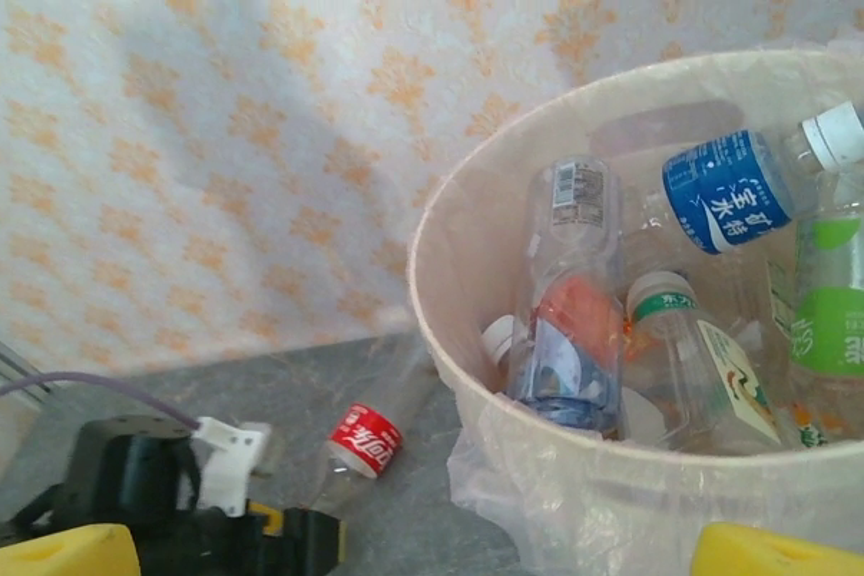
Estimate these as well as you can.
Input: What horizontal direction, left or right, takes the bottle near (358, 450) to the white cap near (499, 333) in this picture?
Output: right
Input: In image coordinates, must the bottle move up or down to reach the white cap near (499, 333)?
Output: up
